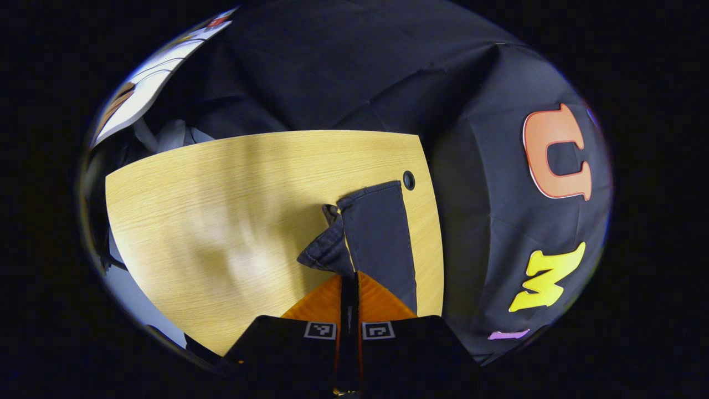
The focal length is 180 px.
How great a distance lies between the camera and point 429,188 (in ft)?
1.698

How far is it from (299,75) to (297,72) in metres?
0.013

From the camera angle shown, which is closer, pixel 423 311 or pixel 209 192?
pixel 209 192

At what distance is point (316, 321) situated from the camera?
0.071 meters

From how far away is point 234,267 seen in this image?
17.8 cm

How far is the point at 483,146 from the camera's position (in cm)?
35.0

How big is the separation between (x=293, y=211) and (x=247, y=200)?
70 millimetres

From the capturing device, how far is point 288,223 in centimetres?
23.6

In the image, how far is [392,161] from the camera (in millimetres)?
405

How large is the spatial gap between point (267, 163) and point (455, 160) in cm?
46.5

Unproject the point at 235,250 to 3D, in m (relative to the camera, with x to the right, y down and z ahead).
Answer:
(-0.153, 0.070, 0.184)

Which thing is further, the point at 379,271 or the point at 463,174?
the point at 463,174

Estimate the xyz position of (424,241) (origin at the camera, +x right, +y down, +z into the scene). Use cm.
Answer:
(20.5, 13.0, 47.6)

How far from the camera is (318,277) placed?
0.834 feet

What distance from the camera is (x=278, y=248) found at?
0.730 feet

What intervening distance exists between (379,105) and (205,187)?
0.564 m

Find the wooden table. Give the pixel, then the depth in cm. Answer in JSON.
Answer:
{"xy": [221, 193], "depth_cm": 17.9}

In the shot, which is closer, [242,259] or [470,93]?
[242,259]
